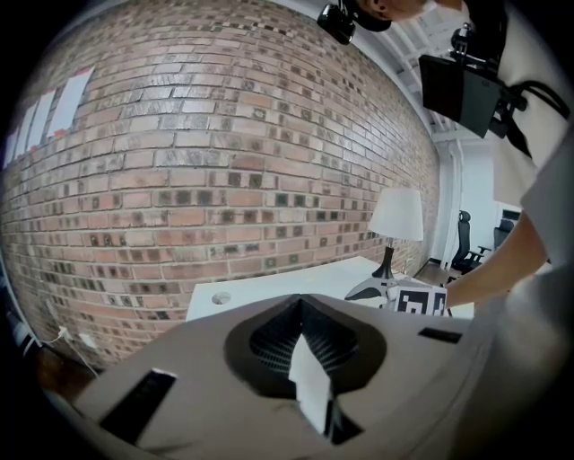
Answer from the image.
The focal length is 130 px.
[INFO] depth to the spot at (286, 347): 7.9 centimeters
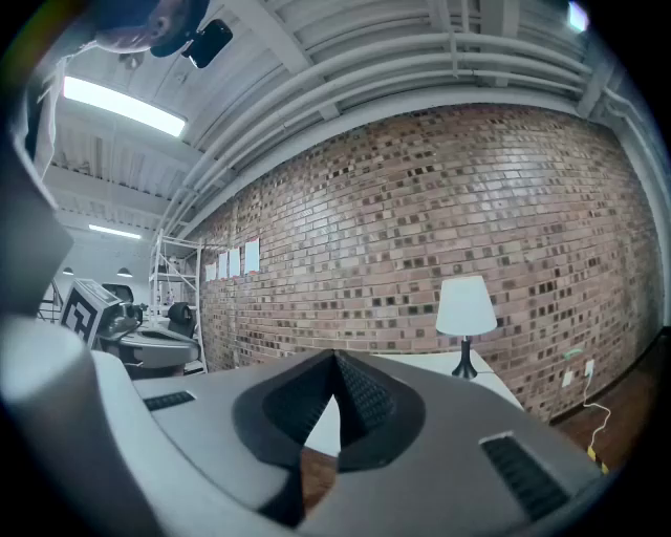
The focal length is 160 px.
[INFO] depth to the spot at (214, 310): 155.5 centimeters
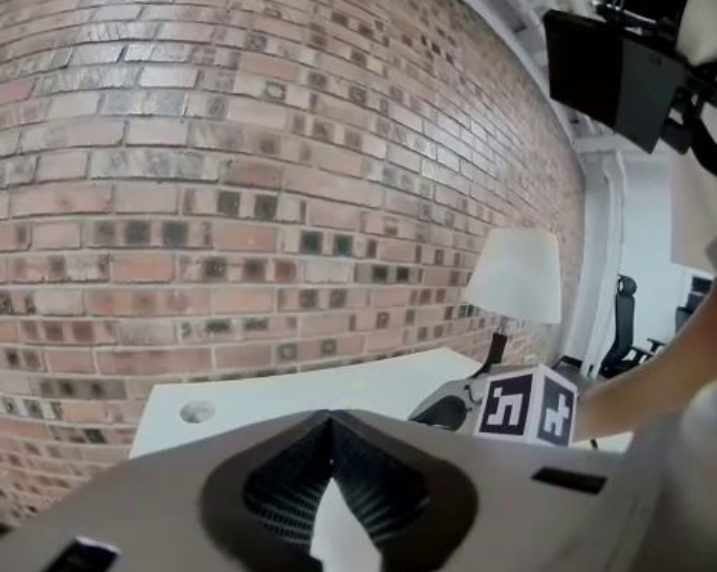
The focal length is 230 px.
[INFO] depth to the spot at (180, 229): 31.4 centimeters
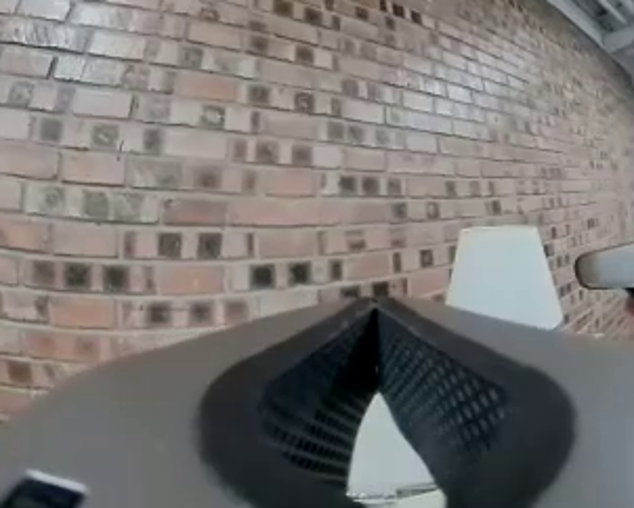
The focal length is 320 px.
[INFO] depth to the spot at (301, 135): 62.2 centimeters
